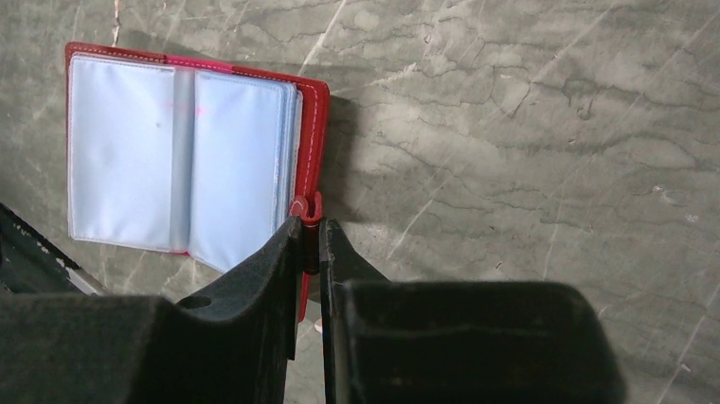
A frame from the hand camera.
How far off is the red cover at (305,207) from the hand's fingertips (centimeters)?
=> 1.6 cm
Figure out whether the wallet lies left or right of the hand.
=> left
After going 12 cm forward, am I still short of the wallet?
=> no
